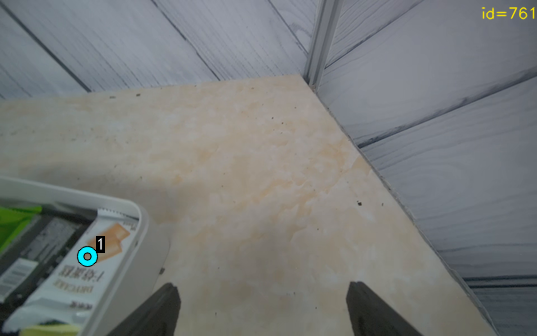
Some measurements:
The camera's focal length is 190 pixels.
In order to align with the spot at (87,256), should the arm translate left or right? left
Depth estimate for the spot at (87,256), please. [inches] about 5.6 in
